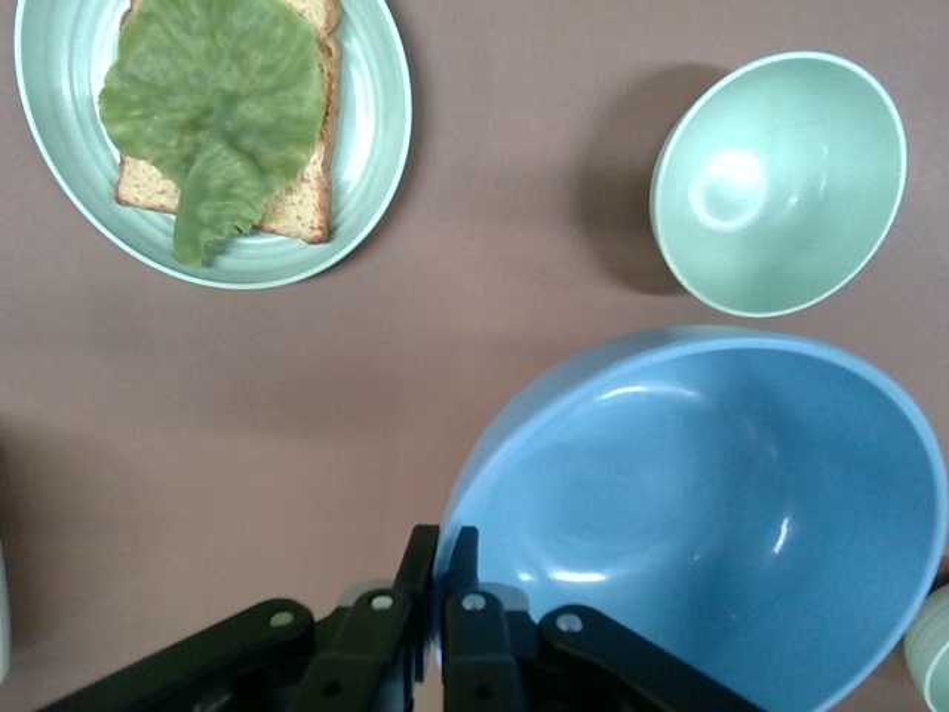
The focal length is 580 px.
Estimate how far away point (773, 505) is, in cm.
18.2
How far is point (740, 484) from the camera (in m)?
0.185
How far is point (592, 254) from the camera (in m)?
0.363
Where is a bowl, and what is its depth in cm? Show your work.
Pixel: (779, 177)
Endpoints: (699, 101), (864, 266)
Span in pixels = sqrt((864 - 699)^2 + (266 - 101)^2) = 233 px
True span ≈ 13.1 cm
Distance = focal length * true span / span in pixels = 580 * 13.1 / 233 = 32.6 cm
